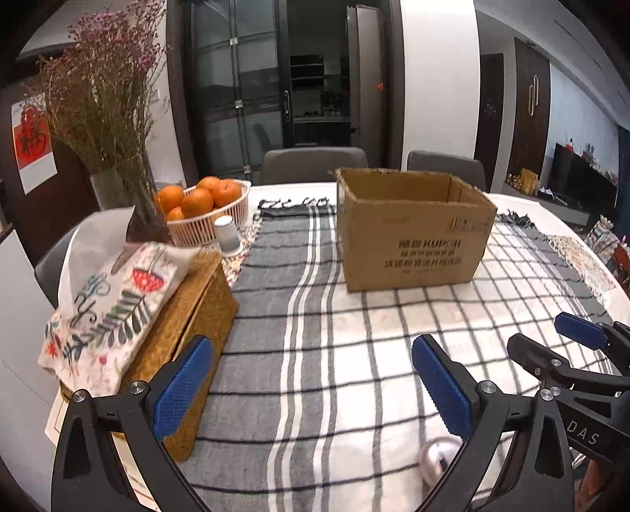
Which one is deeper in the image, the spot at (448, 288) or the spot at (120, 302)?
the spot at (448, 288)
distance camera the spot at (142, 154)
29.3 centimeters
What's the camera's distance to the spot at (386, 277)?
34.7 centimeters
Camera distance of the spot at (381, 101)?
137.8 centimeters
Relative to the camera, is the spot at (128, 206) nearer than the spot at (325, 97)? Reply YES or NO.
YES
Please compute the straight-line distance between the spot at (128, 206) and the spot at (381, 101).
171.8 centimeters
